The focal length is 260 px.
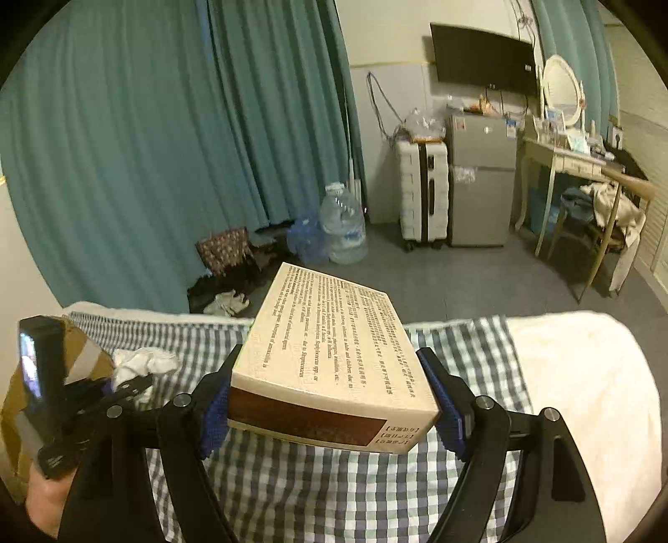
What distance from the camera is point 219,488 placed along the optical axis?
0.597ft

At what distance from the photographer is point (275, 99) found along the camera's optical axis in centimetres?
144.2

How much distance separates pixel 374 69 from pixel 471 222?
3.677ft

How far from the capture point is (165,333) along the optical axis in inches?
13.73

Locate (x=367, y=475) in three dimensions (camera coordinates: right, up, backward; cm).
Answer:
(2.9, -17.4, -18.0)

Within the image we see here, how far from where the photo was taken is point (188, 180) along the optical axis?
128.0 cm

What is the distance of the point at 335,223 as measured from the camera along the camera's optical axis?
1.340m

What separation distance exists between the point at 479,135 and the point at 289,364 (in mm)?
1426

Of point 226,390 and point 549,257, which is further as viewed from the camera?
point 549,257

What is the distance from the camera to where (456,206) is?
1272 mm

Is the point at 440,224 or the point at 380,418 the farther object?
the point at 440,224

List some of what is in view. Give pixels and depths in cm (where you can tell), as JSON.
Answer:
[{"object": "bedspread", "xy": [292, 480], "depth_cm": 18.8}, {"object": "desk", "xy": [585, 167]}, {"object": "white cloth", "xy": [142, 361], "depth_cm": 18.9}, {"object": "tan printed carton", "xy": [330, 347], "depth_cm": 10.1}]

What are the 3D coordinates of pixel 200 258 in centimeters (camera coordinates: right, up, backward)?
(-82.8, 13.5, -144.6)

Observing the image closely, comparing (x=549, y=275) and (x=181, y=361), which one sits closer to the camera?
(x=181, y=361)

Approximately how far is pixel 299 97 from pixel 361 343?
1.856 m

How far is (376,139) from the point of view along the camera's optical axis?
1.493m

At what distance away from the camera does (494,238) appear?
134.0 cm

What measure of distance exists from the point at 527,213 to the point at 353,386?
1999 millimetres
